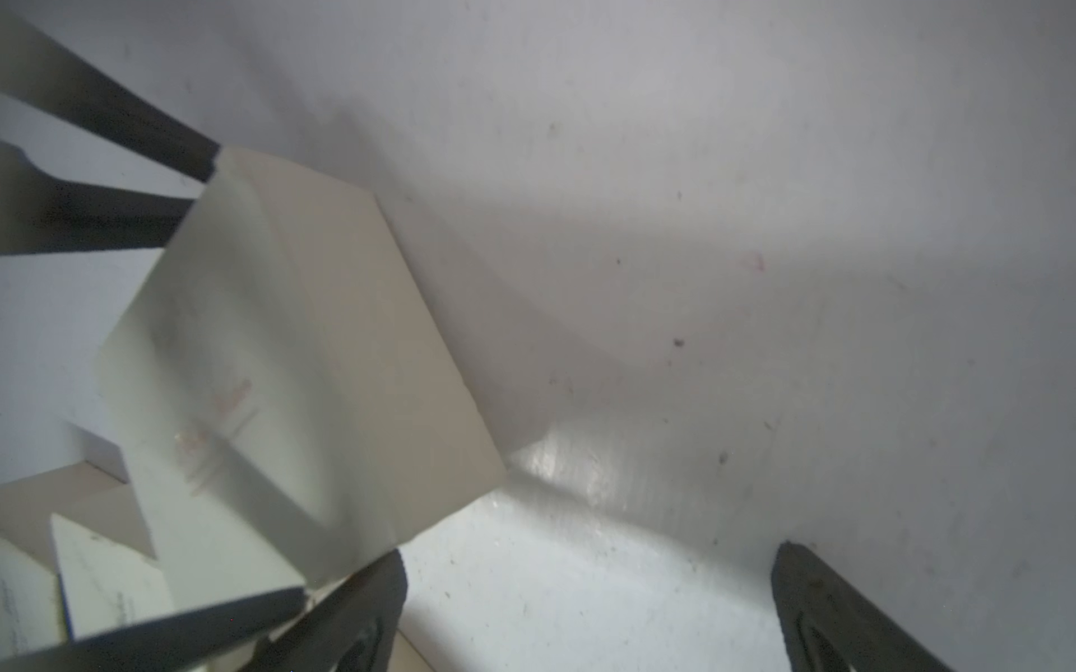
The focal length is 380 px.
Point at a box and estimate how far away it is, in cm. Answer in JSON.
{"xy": [304, 359], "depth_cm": 8.4}
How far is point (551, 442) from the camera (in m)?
0.108
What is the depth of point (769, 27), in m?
0.079
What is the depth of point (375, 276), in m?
0.101
